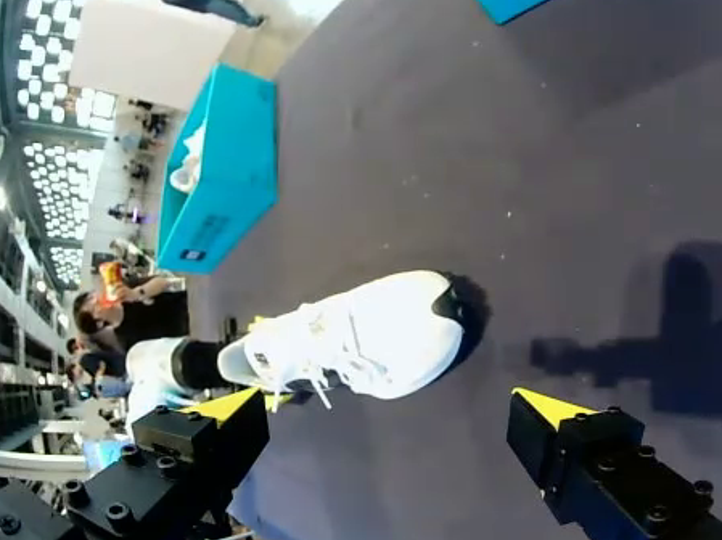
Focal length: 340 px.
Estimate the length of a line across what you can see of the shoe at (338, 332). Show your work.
Actual span ≈ 9.1 cm
Edge pixels: (327, 297), (359, 395)
Apparent span = √((359 − 327)² + (395 − 297)²) = 103 px
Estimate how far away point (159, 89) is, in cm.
422.5
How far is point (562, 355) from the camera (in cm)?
22.2
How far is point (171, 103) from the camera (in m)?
4.551
